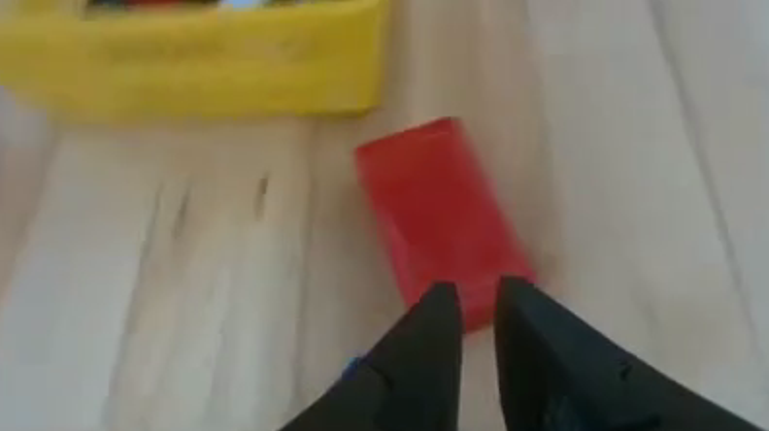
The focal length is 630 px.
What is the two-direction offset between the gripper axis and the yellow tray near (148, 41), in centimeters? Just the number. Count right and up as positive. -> [-8.9, 3.5]
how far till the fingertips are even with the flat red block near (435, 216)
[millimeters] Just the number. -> 65
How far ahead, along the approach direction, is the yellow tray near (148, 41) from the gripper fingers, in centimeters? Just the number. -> 8.5
